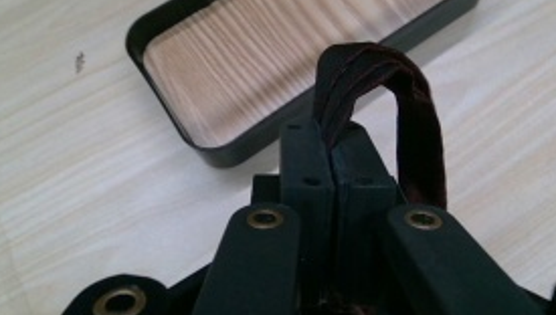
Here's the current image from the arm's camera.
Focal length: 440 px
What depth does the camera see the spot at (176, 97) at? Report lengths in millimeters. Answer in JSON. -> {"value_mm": 253}
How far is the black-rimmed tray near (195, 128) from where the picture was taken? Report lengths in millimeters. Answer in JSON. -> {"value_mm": 244}
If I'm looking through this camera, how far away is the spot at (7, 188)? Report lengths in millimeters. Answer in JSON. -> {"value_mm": 259}
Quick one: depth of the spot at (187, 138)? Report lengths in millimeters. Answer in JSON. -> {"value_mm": 224}
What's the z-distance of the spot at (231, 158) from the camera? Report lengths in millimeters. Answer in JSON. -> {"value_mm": 232}
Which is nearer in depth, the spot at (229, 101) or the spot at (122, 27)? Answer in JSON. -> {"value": "spot at (229, 101)"}
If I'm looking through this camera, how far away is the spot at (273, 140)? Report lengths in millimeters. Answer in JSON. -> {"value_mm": 244}
